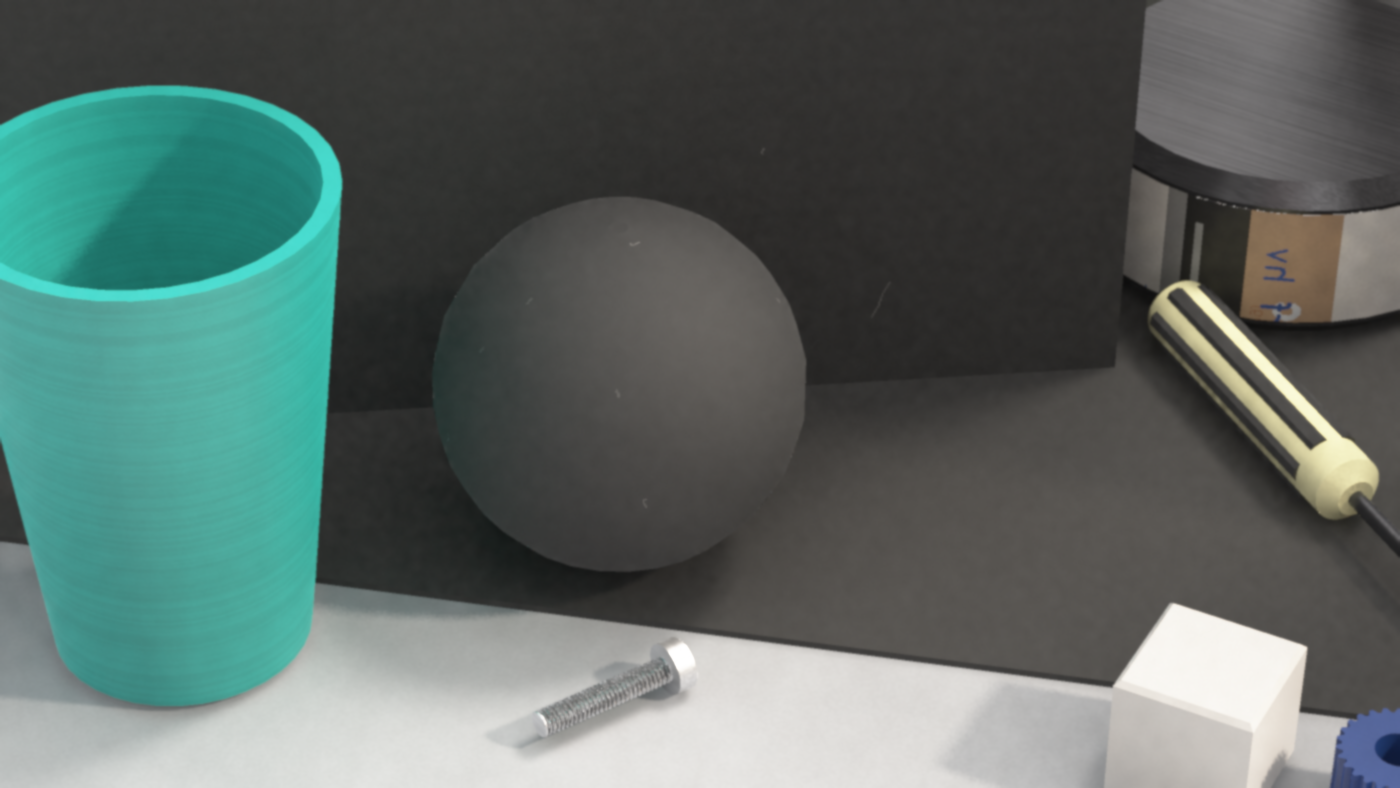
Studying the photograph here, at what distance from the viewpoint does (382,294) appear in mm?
705

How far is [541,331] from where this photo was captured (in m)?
0.640

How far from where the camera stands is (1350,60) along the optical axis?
76.0cm

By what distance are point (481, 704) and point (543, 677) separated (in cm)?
1.3

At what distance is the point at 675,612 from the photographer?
0.671 m

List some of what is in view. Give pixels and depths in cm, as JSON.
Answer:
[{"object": "ball", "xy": [619, 384], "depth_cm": 63.7}, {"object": "bolt", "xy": [630, 684], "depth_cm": 64.7}]

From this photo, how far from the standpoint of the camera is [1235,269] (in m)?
0.733

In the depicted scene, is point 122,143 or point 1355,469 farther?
point 1355,469

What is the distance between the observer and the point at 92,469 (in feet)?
2.012

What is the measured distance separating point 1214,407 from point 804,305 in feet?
0.268

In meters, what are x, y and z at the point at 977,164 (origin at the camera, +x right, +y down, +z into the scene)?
(0.052, -0.043, 0.702)

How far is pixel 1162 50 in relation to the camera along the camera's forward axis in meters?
0.763

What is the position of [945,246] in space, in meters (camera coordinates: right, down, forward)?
(0.047, -0.028, 0.712)

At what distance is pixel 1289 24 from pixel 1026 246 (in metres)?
0.095

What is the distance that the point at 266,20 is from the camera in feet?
2.191

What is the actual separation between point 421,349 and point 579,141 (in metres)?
0.054

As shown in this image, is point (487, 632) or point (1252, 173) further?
point (1252, 173)
